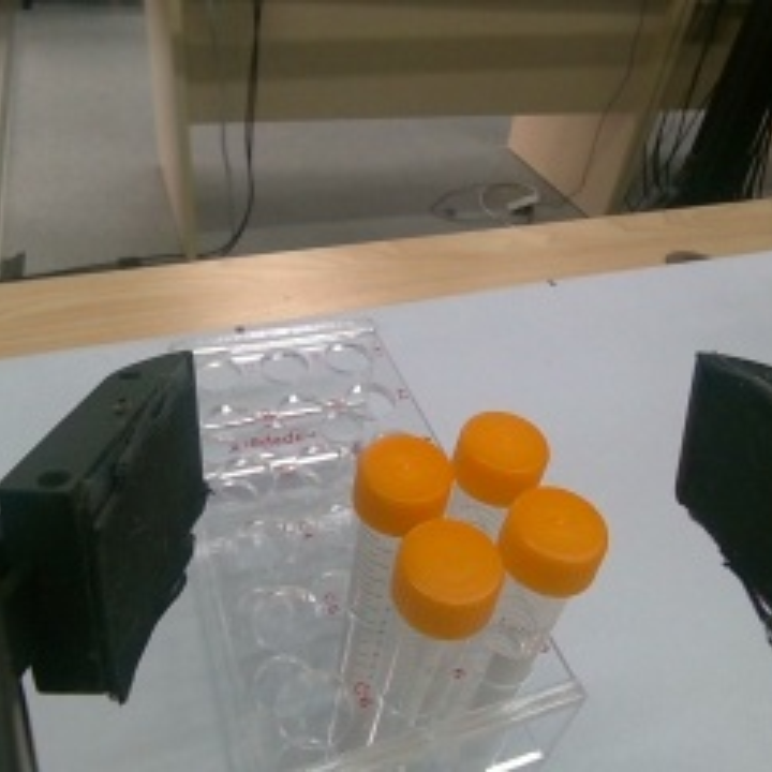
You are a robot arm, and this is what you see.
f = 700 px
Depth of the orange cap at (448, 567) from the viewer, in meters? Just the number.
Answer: 0.132
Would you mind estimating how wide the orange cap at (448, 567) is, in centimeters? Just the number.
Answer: 2.0
